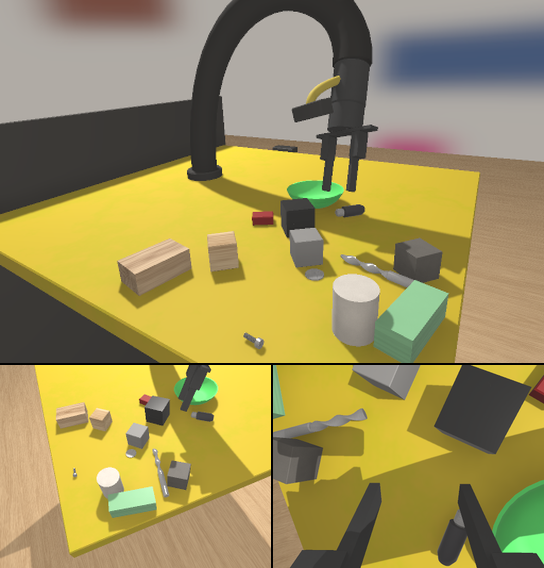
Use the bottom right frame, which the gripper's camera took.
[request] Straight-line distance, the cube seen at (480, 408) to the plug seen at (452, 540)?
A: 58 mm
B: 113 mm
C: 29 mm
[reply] B
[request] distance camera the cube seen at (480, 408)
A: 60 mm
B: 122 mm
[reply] B
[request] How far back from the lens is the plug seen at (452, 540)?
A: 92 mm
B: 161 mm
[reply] B
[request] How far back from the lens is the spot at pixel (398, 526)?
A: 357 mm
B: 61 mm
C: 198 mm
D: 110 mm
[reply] C
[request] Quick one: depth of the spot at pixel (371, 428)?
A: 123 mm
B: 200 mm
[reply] B
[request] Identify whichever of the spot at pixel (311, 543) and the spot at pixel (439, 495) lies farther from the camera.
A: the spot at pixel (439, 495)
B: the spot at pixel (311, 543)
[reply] B
